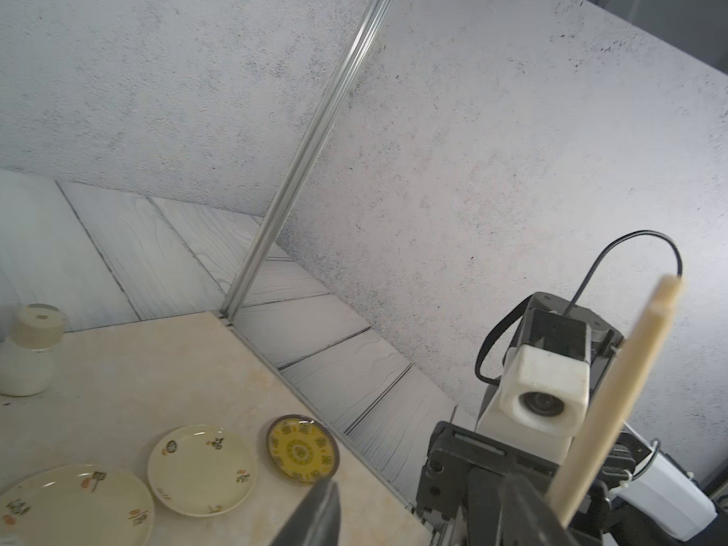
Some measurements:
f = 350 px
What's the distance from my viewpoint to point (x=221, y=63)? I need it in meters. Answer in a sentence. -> The range from the camera to point (x=221, y=63) is 0.608 m.
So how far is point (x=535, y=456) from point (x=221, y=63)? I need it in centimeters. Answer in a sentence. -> The straight-line distance between point (x=535, y=456) and point (x=221, y=63) is 67.1 cm.
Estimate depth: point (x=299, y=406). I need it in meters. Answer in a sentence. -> Point (x=299, y=406) appears at a camera distance of 0.784 m.
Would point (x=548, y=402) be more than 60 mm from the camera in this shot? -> Yes.
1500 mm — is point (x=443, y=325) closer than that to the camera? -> Yes.
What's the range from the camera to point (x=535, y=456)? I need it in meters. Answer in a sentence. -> Seen from the camera, point (x=535, y=456) lies at a depth of 0.183 m.
